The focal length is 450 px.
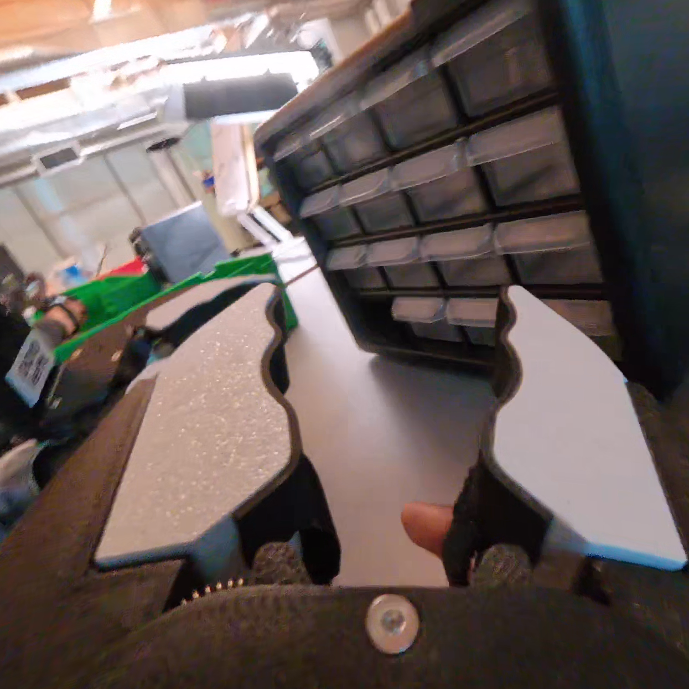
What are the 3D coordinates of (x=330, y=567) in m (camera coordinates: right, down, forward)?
(-0.005, 0.107, 0.227)

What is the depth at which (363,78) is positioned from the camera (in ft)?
0.773

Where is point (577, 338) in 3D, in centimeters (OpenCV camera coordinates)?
(5.4, -0.2, 9.8)

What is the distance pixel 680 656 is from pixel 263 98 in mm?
980

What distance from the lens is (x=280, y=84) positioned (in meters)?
0.849

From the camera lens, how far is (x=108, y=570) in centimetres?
6.5

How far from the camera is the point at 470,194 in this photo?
0.764 feet

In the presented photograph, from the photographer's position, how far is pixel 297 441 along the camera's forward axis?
80 millimetres

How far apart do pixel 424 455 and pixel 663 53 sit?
23.1cm

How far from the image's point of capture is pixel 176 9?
4.394 metres

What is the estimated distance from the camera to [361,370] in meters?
0.405

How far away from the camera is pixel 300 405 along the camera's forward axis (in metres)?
0.402

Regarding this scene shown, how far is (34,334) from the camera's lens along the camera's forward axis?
29.8 cm

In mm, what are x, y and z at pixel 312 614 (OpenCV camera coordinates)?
(-3, 30, 53)

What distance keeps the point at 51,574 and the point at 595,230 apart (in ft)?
0.655

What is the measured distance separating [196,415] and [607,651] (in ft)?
0.229
